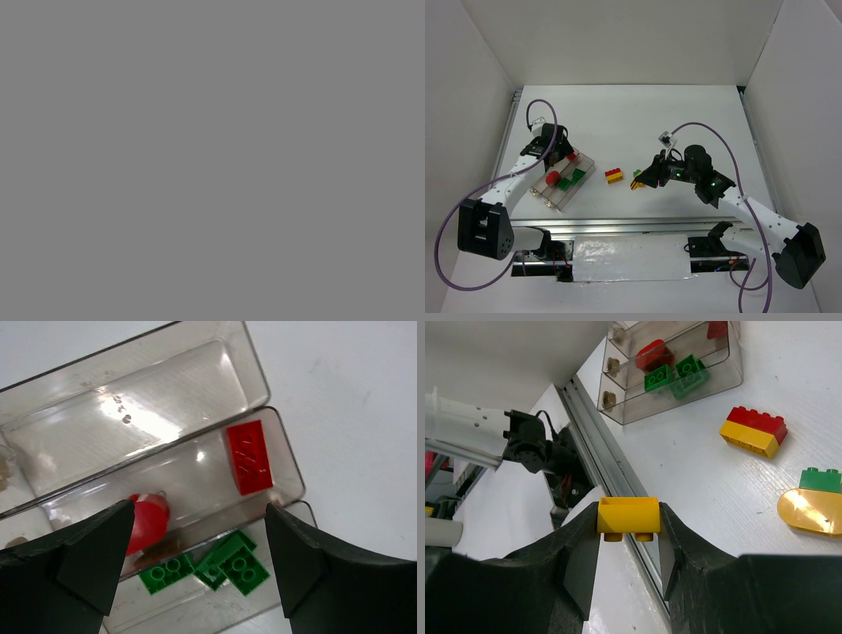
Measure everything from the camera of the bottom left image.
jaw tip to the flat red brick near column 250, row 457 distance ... 4 in
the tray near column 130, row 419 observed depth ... 9 in
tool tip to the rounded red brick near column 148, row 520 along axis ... 1 in
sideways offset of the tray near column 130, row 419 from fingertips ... Left 3 in
